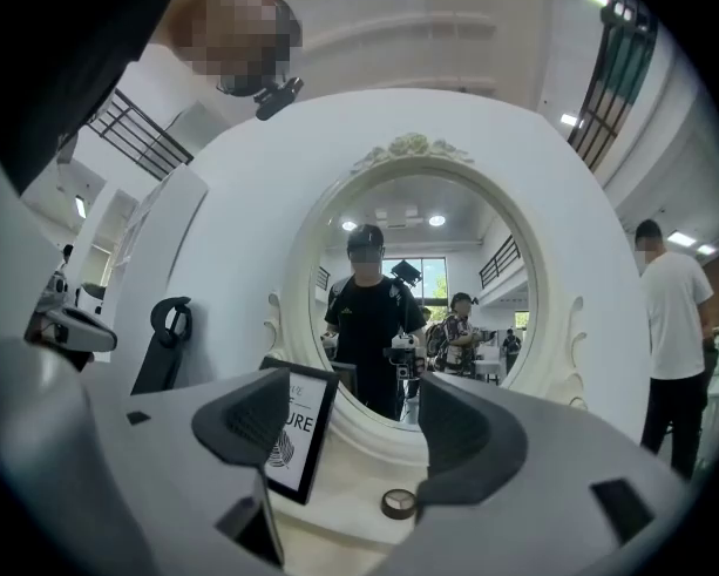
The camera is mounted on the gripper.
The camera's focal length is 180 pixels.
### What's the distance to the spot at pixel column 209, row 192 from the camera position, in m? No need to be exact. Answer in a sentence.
In this image, the depth of the spot at pixel column 209, row 192 is roughly 0.85 m.

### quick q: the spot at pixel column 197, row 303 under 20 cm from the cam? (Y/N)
N

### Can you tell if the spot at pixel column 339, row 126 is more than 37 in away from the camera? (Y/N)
N

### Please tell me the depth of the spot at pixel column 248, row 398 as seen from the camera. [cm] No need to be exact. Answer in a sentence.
From where the picture was taken, the spot at pixel column 248, row 398 is about 5 cm away.

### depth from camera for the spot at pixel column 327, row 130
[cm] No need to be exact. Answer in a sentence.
The range from the camera to the spot at pixel column 327, row 130 is 60 cm.

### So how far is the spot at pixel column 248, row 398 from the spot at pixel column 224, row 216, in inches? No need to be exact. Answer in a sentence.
The direct distance between the spot at pixel column 248, row 398 and the spot at pixel column 224, row 216 works out to 35 in.

